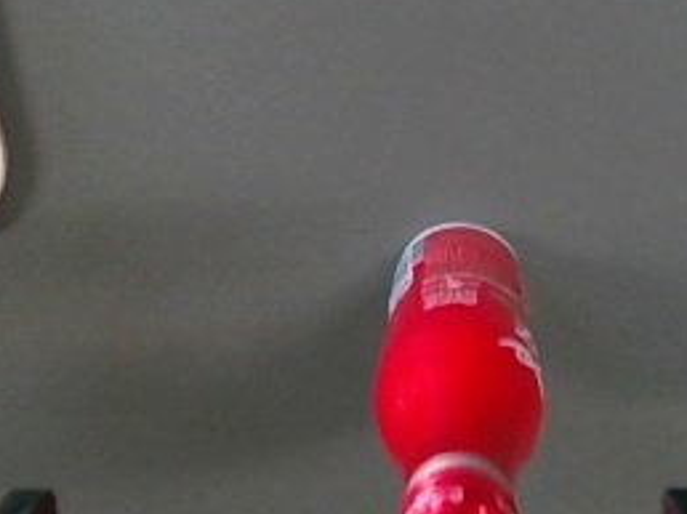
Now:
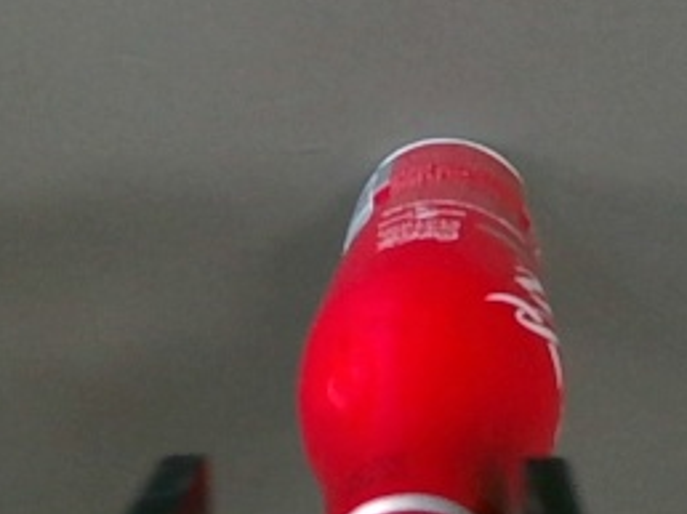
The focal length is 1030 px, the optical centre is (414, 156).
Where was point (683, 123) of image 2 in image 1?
[632, 214]
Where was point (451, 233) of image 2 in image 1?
[472, 299]
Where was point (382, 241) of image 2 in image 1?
[425, 303]
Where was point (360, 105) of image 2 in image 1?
[399, 197]
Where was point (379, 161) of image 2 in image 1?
[411, 238]
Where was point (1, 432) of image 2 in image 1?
[121, 434]
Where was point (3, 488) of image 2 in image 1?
[120, 477]
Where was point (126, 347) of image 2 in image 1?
[219, 371]
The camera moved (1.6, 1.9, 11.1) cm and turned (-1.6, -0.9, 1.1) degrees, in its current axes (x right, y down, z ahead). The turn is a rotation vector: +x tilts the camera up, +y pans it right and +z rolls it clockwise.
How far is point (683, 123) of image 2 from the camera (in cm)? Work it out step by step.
Same point in image 1: (632, 214)
Lens distortion: small
Without the rotation = (632, 214) rotated by (1.6, 0.9, -1.1) degrees = (650, 181)
Shift in y = 181 - 123 = 58 px
Pixels from centre = 181 - 156 = 25 px
Depth = (focal length * move down - pixels from centre * move ahead) / shift = (1030 * 1.9 - 25 * 11.1) / 58 = (1957 - 277.5) / 58 = 1679.5 / 58 = 29.0 cm
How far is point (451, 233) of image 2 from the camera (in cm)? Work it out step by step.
Same point in image 1: (472, 299)
Lens distortion: small
Without the rotation = (472, 299) rotated by (1.6, 0.9, -1.1) degrees = (490, 269)
Shift in x = 490 - 451 = 39 px
Pixels from centre = 490 - 414 = 76 px
Depth = (focal length * move right - pixels from centre * move ahead) / shift = (1030 * 1.6 - 76 * 11.1) / 39 = (1648 - 843.6) / 39 = 804.4 / 39 = 20.6 cm
